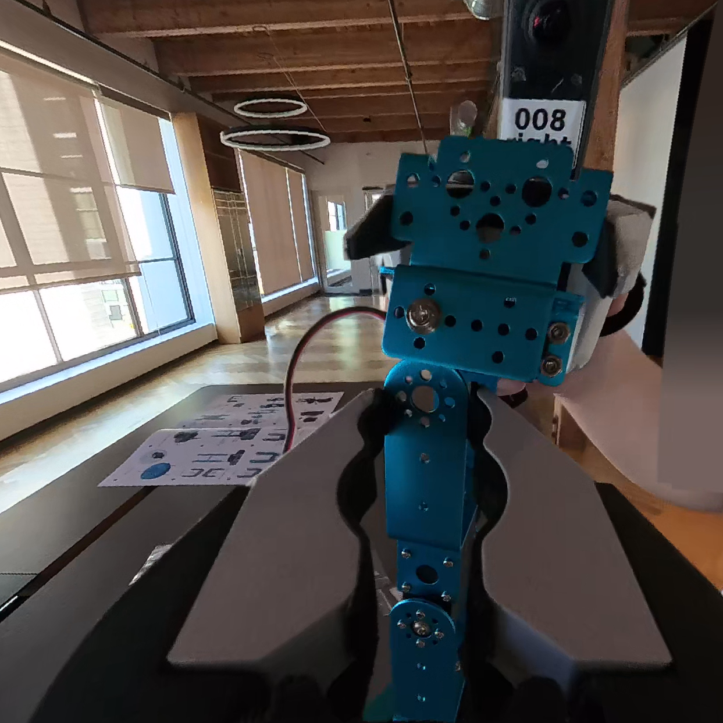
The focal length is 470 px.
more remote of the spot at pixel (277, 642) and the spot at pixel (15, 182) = spot at pixel (15, 182)
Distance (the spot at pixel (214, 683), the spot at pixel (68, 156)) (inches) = 240.1
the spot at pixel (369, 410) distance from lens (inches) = 4.7
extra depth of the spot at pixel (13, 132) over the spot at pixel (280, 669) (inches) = 184.1
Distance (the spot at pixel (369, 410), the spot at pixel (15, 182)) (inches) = 218.2
